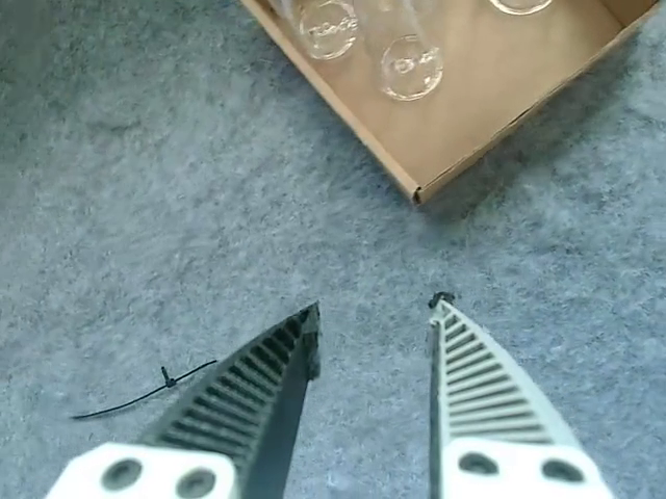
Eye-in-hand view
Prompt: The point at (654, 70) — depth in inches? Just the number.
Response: 9.4

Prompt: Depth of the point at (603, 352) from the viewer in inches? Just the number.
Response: 9.4

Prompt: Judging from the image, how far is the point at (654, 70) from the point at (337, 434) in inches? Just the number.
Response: 10.0

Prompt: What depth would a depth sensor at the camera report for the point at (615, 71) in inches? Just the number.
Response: 9.5

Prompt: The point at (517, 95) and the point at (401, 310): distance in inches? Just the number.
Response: 5.2

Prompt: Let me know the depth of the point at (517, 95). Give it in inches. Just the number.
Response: 9.9

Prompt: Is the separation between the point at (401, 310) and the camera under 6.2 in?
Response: Nope

